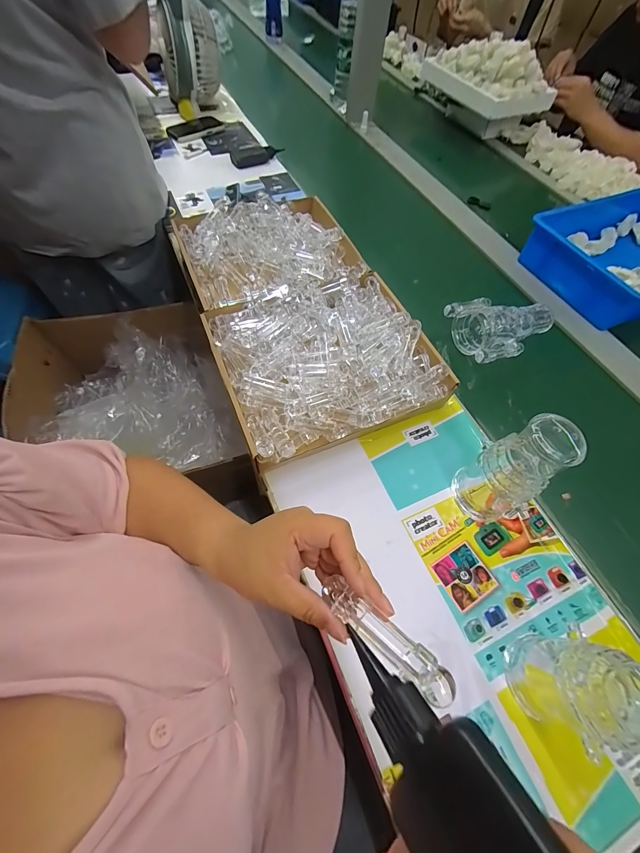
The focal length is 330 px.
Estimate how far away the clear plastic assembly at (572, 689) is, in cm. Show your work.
Edges: (507, 683), (639, 683)
Physical size ~ 11.6 cm
Size in pixels = 639 - 507 = 132 px
Depth = focal length * physical size / size in pixels = 330 * 11.6 / 132 = 29.0 cm
